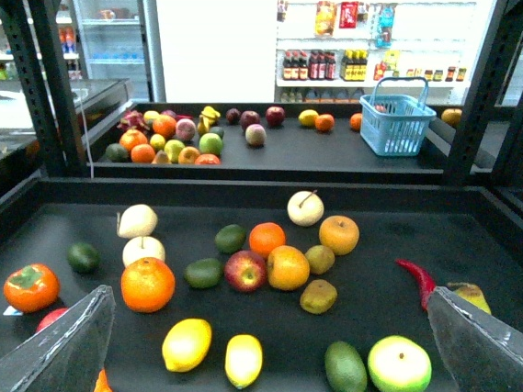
The lemon located at (187, 340) less wide than 39 millimetres? Answer in JSON. Answer: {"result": false}
what is distance of the lemon located at (187, 340) to the camera
Report lengths in mm. Answer in JSON. Answer: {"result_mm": 549}
I want to know how far the red chili located at (418, 274) is from the camera. Report lengths in mm. Answer in JSON. Answer: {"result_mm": 728}
Estimate the camera's range to the pale blue slatted basket. Report lengths in mm. Answer in JSON. Answer: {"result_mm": 1327}
